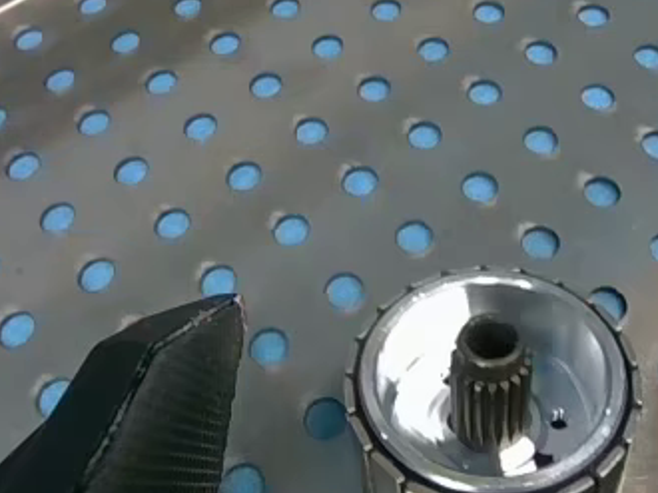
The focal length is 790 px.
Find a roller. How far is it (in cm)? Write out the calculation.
Location: (489, 426)
Edge pixels: (362, 455), (639, 399)
Size in pixels = √((639 - 362)² + (455 - 399)²) = 283 px
Actual size ≈ 3.4 cm
Depth = focal length × actual size / size in pixels = 790 × 3.4 / 283 = 9.5 cm
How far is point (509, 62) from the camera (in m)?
0.16
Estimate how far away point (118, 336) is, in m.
0.08
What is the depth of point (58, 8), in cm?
16.8
